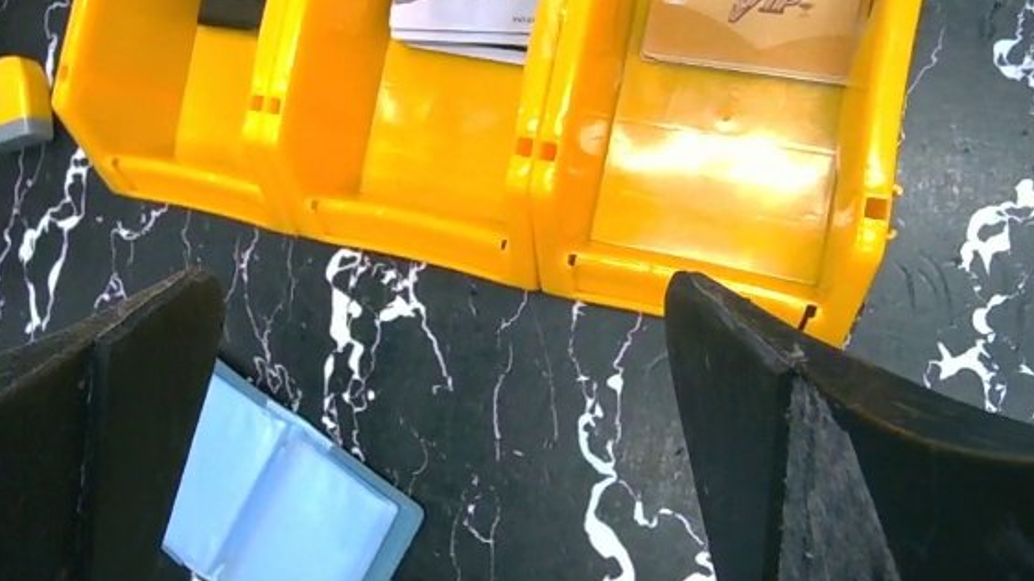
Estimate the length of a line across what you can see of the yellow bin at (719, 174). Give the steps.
Actual size ≈ 11.8 cm
Opposite edges: (560, 40), (902, 97)
Size in the image = √((902 - 560)² + (97 - 40)²) = 347 px
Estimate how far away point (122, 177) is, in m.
0.410
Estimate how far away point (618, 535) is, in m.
0.355
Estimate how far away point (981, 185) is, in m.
0.318
